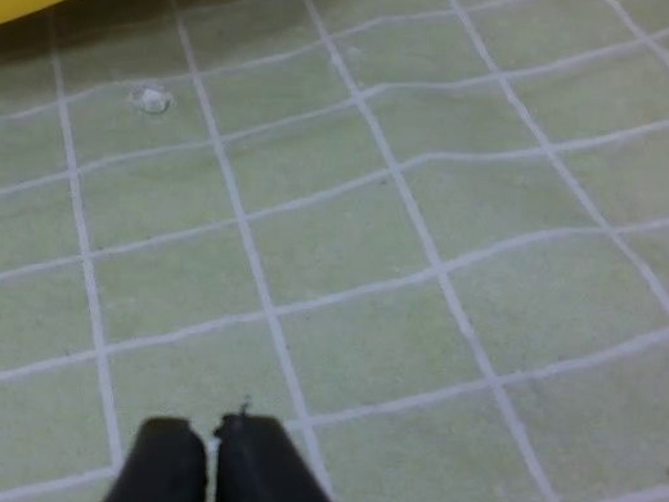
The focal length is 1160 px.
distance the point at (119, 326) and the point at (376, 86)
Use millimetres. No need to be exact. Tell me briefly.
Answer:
approx 125 mm
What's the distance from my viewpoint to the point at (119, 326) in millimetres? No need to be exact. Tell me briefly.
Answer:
Roughly 316 mm.
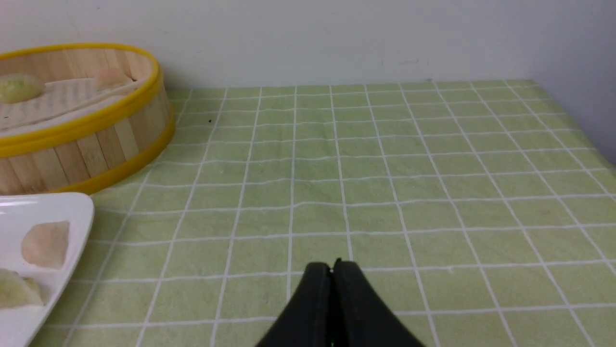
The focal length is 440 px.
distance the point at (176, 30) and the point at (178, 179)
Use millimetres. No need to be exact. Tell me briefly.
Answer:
approx 236 mm
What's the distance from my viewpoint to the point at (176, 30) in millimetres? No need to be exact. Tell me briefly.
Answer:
Roughly 560 mm.
